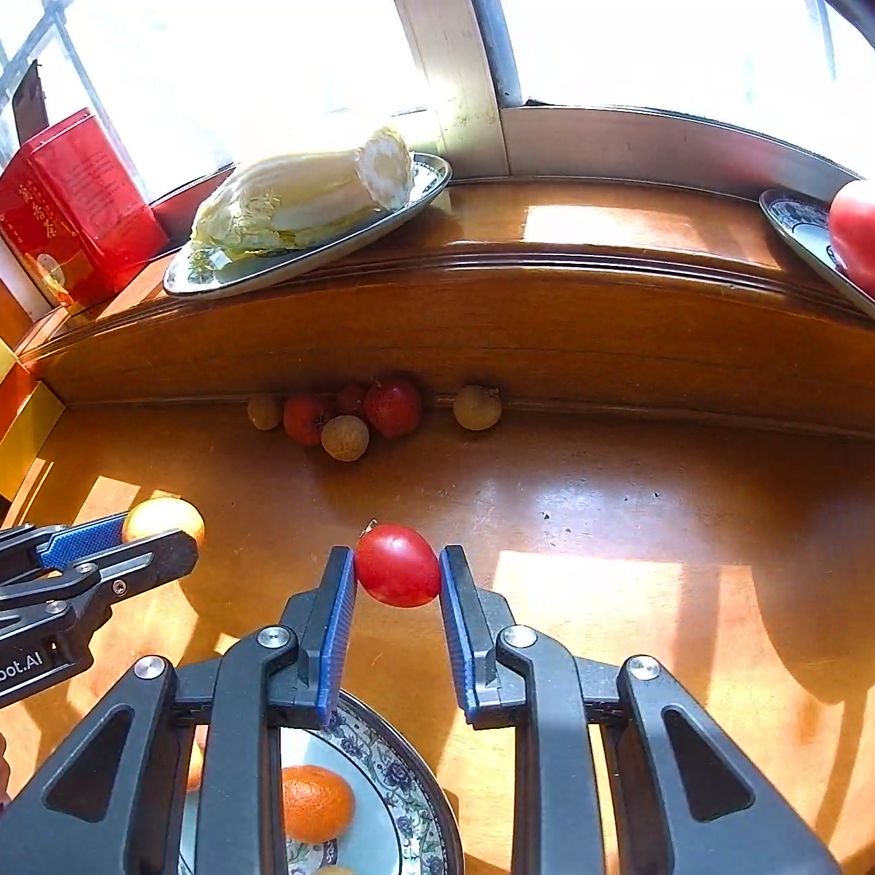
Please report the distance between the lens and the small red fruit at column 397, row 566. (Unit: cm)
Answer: 11.0 cm.
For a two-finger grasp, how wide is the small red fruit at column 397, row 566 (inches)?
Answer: 1.0 in.
